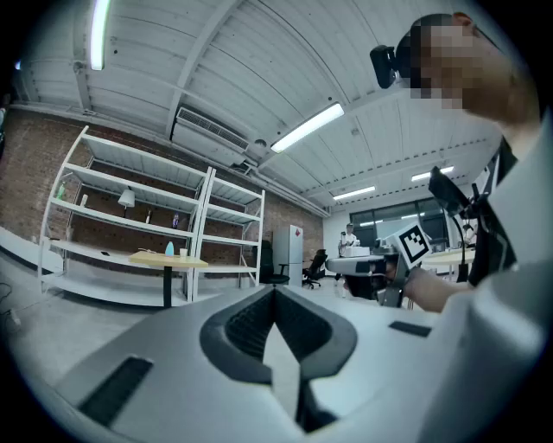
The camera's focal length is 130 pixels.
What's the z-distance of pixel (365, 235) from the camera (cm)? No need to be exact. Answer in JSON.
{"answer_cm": 432}
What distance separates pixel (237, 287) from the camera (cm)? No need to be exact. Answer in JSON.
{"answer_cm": 229}
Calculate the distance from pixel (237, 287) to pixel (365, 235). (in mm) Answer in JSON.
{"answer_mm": 4612}
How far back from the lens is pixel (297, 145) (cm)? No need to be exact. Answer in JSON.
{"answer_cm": 234}
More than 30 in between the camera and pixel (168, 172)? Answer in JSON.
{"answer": true}
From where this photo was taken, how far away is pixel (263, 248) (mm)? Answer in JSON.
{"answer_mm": 2568}
